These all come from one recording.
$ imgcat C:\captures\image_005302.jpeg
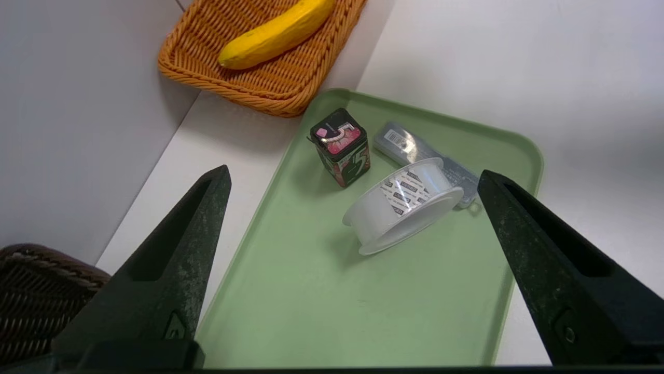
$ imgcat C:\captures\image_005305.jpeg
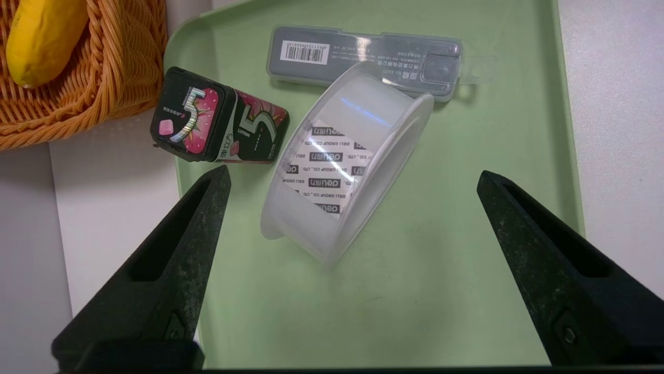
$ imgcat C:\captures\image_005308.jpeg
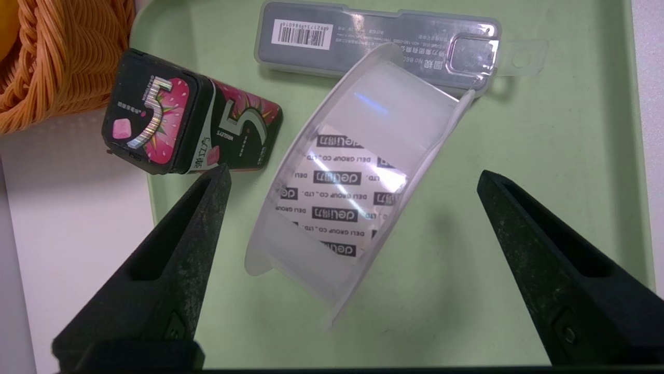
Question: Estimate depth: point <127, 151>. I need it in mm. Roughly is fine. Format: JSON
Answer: {"answer_mm": 138}

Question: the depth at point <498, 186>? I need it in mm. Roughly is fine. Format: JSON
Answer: {"answer_mm": 109}

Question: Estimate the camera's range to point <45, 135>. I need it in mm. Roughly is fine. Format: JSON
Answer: {"answer_mm": 266}

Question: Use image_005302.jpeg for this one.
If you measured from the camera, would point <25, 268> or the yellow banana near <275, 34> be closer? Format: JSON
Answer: {"answer": "point <25, 268>"}

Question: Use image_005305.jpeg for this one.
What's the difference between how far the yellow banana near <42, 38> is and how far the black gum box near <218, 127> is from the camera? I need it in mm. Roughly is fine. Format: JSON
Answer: {"answer_mm": 87}

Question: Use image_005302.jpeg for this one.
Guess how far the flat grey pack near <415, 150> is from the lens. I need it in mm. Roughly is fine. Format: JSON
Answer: {"answer_mm": 363}

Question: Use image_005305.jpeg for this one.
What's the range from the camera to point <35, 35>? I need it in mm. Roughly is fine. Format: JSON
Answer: {"answer_mm": 257}

